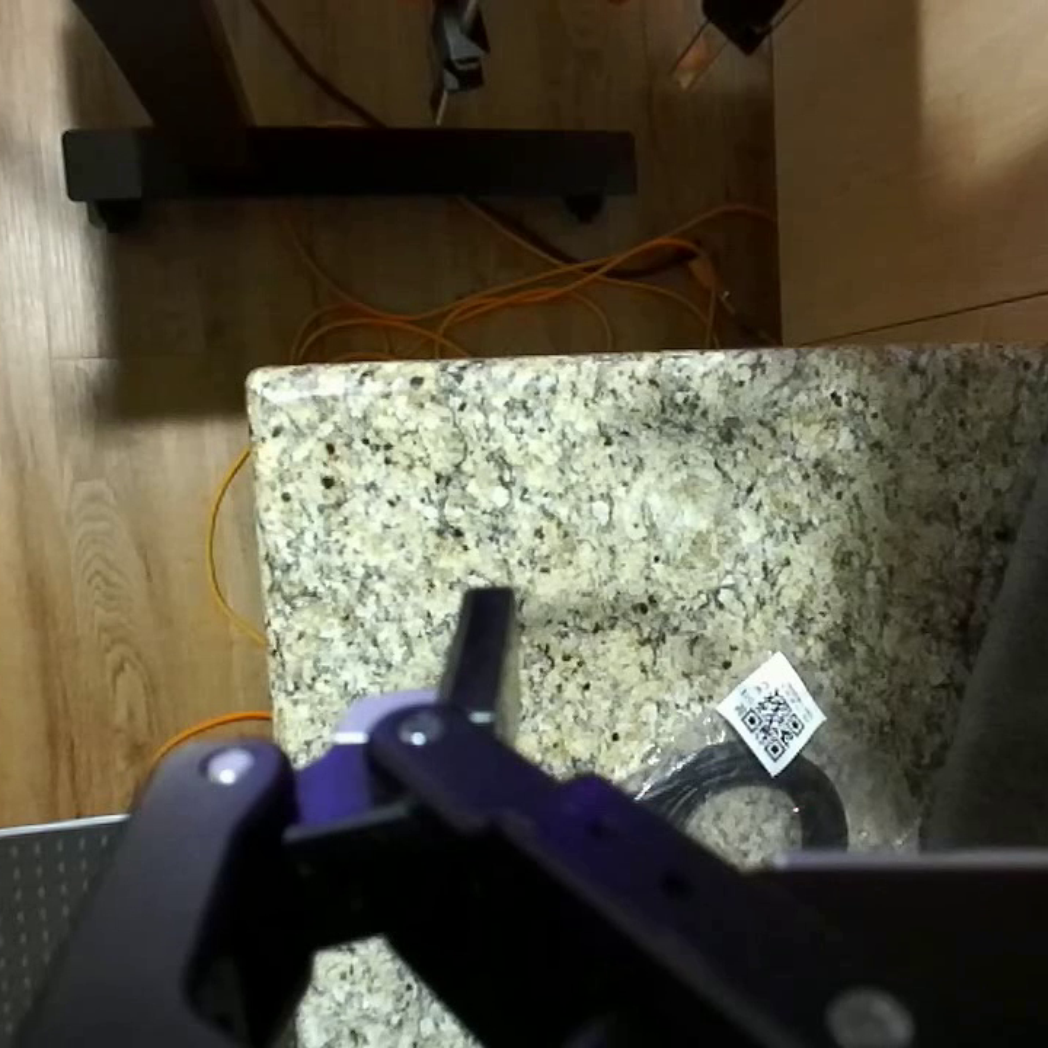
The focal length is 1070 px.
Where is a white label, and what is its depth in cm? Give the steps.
Position in the image: (772, 711)
Edge pixels: (747, 679), (802, 747)
Size in the image = √((802 - 747)² + (747 - 679)²) = 87 px
True size ≈ 4.9 cm
Distance from the camera = focal length × true size / size in the image = 1070 × 4.9 / 87 = 60.3 cm
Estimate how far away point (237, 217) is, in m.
1.315
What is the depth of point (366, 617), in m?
0.556
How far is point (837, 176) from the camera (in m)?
1.186
